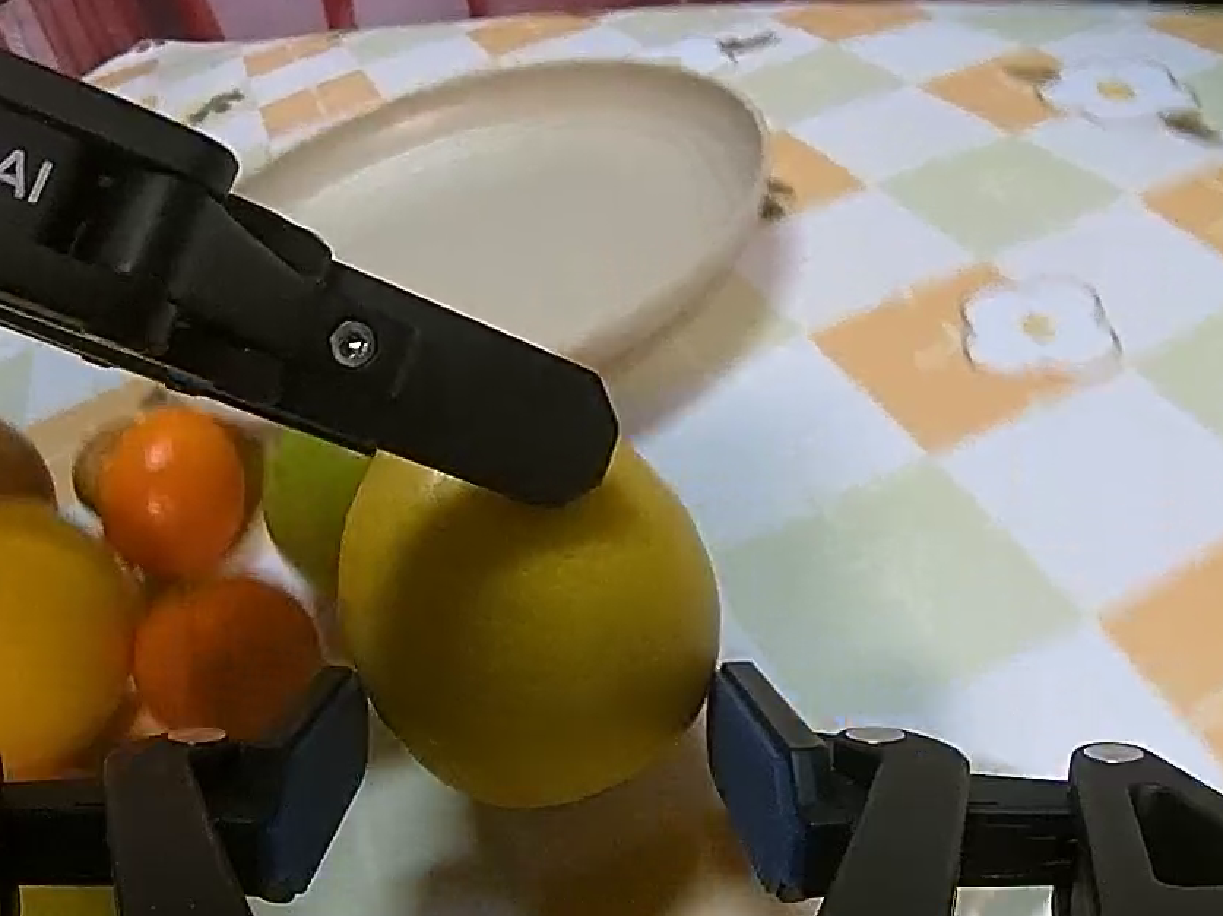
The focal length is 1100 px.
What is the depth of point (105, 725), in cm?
19.6
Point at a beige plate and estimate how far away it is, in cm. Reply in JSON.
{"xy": [567, 200], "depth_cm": 33.7}
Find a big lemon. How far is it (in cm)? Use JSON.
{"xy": [534, 649], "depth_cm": 12.4}
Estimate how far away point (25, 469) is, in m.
0.253
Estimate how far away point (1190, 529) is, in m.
0.185
